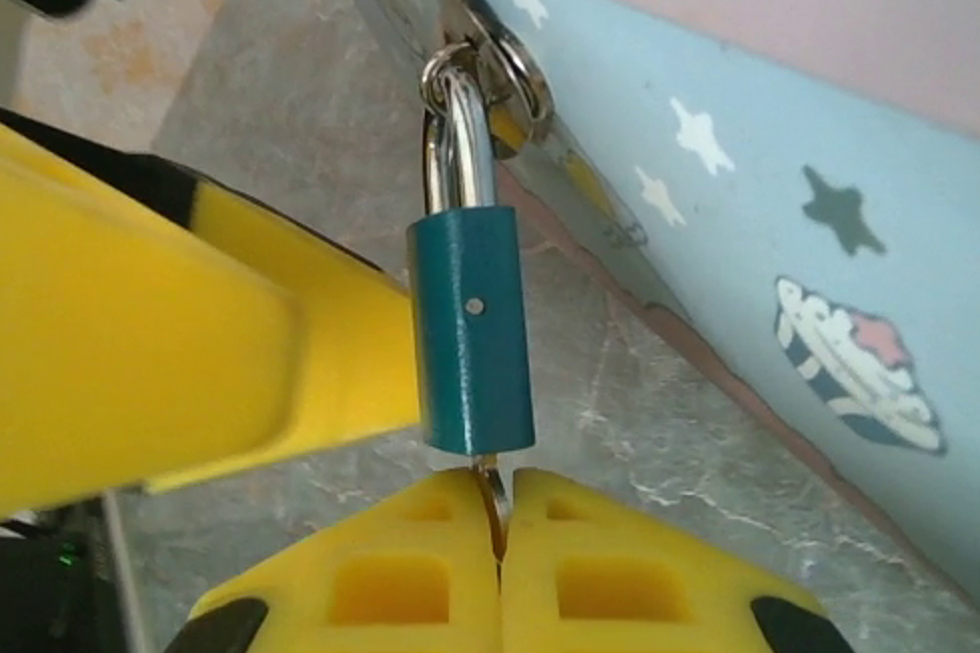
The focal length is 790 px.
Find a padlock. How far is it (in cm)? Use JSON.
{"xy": [463, 251], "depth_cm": 8.2}
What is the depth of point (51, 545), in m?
0.38
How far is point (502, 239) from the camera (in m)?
0.08
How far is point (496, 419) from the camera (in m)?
0.08
